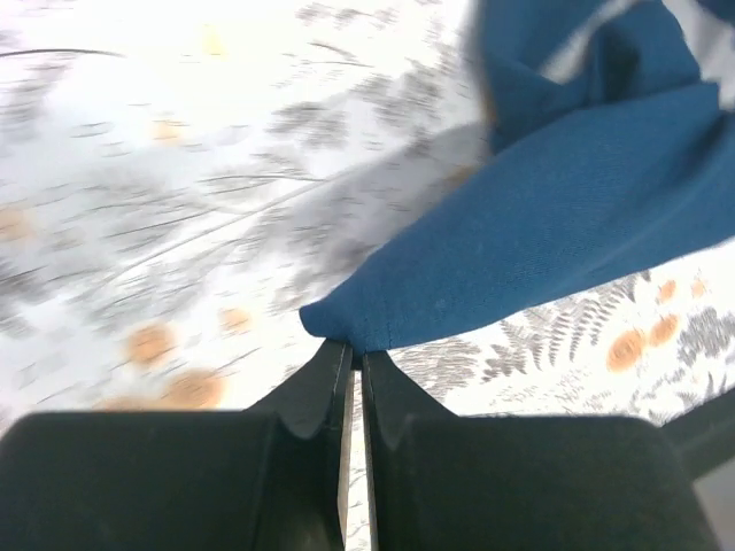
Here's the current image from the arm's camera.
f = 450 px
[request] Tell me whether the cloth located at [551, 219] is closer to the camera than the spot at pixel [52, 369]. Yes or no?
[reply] yes
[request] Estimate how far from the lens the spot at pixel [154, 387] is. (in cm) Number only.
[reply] 24
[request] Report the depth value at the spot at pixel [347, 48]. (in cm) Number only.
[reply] 21
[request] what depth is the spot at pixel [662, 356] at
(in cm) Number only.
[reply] 38
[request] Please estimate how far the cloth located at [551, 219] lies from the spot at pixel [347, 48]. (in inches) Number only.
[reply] 5
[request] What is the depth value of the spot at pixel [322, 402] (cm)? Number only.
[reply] 8
